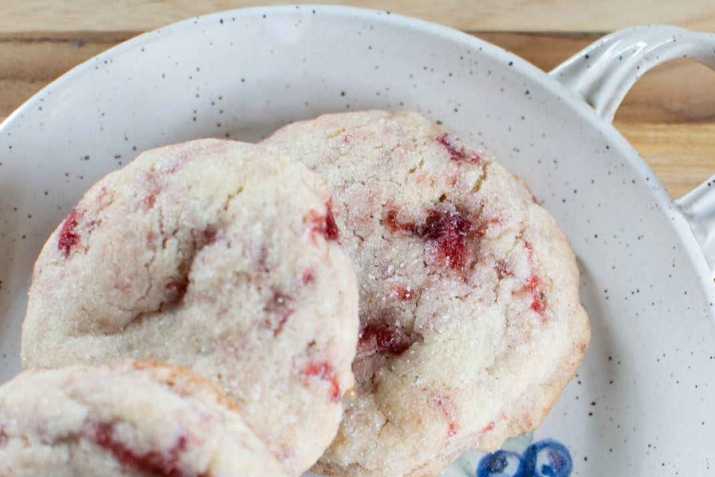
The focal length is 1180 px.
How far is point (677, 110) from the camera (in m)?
0.32
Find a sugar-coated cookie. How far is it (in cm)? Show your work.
Position in the image: (440, 294)
Edge pixels: (401, 114), (472, 445)
Size in pixels = sqrt((472 - 401)^2 + (445 - 114)^2) = 339 px
Actual size: about 7.5 cm
Distance = focal length * actual size / size in pixels = 1180 * 7.5 / 339 = 26.1 cm
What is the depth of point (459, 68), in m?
0.29
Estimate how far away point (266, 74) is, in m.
0.29
